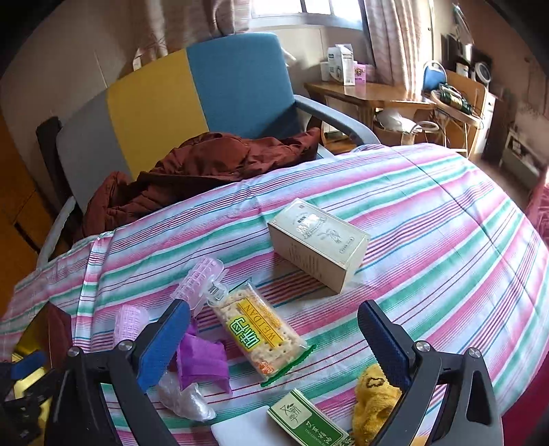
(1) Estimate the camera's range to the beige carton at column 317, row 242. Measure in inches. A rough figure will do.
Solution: Depth: 8 inches.
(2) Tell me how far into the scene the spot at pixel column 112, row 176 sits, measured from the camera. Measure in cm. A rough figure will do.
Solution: Depth: 45 centimeters.
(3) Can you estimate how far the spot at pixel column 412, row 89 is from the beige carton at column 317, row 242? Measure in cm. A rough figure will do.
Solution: About 144 centimeters apart.
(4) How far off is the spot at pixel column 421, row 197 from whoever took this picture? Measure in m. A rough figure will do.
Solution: That's 0.29 meters.
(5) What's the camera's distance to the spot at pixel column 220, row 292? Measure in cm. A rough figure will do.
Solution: Its depth is about 21 centimeters.
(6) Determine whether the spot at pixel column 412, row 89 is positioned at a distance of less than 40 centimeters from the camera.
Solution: nope
